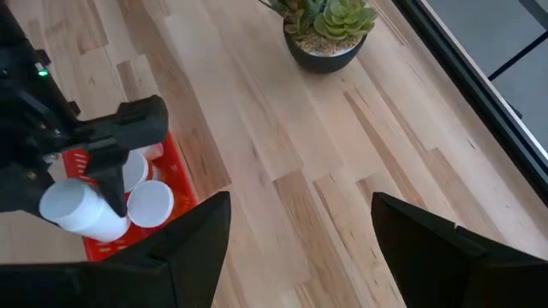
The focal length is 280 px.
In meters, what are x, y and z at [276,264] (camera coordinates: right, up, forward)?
(-0.002, -0.123, 0.311)

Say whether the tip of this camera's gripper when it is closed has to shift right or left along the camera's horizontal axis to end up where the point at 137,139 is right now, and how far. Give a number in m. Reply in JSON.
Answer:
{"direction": "left", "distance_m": 0.115}

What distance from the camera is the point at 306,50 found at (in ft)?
1.06

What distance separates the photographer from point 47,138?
0.623ft

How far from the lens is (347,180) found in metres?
0.34

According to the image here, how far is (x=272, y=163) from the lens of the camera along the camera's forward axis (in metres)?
0.34

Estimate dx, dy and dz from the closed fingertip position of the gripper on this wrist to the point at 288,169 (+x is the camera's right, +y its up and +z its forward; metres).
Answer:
(0.003, 0.000, 0.232)

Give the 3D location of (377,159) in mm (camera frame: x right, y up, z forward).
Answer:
(121, -6, 341)

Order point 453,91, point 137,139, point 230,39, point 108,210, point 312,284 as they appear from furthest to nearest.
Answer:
point 230,39 → point 453,91 → point 312,284 → point 108,210 → point 137,139

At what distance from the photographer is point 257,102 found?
0.37 m

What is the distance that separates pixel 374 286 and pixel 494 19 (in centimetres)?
172.4

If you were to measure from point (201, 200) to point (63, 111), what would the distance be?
0.17 metres

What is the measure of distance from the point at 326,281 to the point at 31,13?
579 mm

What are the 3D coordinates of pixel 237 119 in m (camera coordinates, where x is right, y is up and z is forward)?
(-0.053, 0.046, 0.363)

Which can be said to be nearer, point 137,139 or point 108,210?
point 137,139

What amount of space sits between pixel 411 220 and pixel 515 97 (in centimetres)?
160.6

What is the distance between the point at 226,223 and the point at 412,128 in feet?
1.05

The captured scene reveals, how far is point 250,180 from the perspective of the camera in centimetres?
34.0

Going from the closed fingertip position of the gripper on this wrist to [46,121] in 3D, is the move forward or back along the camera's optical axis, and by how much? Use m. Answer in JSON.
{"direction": "forward", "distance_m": 0.081}

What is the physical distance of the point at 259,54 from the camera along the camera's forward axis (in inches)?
15.38

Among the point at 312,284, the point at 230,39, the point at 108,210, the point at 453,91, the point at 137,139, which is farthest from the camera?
the point at 230,39

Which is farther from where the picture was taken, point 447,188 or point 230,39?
point 230,39

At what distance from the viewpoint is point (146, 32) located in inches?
16.13

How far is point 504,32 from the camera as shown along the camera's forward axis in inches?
54.83

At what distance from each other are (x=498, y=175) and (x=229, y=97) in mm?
347

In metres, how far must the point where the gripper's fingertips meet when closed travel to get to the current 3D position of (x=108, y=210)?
0.21
